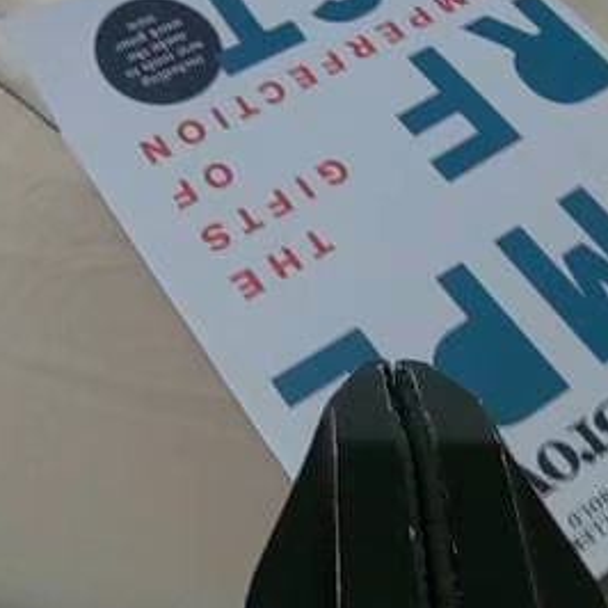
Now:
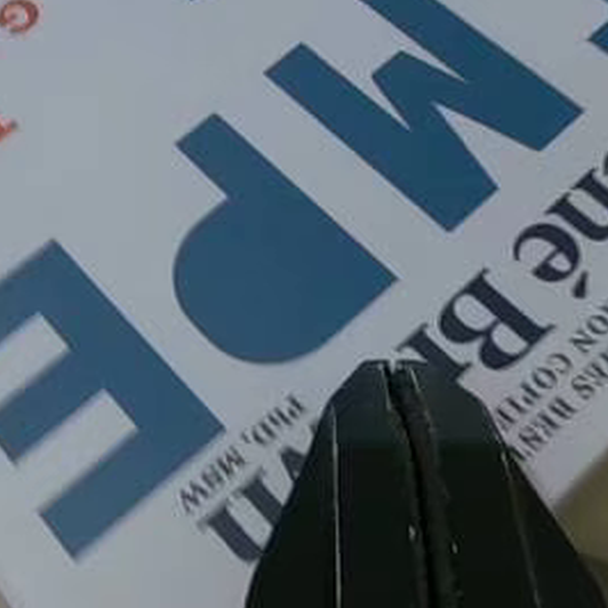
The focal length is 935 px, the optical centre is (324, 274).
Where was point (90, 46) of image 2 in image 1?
[384, 209]
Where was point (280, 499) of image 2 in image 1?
hidden
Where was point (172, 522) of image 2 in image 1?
hidden
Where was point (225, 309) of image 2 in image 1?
hidden
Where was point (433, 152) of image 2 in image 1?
[596, 314]
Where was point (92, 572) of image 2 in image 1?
hidden
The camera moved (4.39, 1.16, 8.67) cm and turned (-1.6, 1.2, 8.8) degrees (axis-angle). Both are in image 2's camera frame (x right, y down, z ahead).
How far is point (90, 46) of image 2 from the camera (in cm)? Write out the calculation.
In image 1: (384, 209)
Lens distortion: small
With the camera's turn undone = (384, 209) rotated by (1.6, -1.2, -8.8) degrees = (352, 176)
Disparity in x = 352 − 90 = 262 px
Pixels from centre = 352 − 324 = 28 px
Depth = (focal length × move right − pixels from centre × move ahead) / disparity = (935 × 4.39 − 28 × 8.67) / 262 = (4104.65 − 242.76) / 262 = 3861.89 / 262 = 14.7 cm
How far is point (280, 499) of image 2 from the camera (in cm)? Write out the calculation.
In image 1: hidden, so can't triangulate
Estimated depth ≈ 11.3 cm
